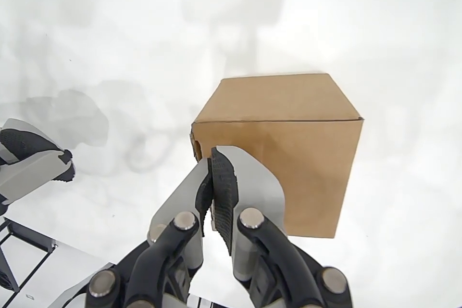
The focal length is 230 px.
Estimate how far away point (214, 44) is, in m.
0.171
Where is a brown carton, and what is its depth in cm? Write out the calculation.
Location: (297, 124)
Edges: (192, 125), (351, 165)
Apparent size = √((351 − 192)² + (165 − 125)²) = 164 px
Actual size ≈ 8.3 cm
Distance = focal length × actual size ÷ apparent size = 230 × 8.3 ÷ 164 = 11.6 cm
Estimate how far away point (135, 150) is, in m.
0.243
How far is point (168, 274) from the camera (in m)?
0.073
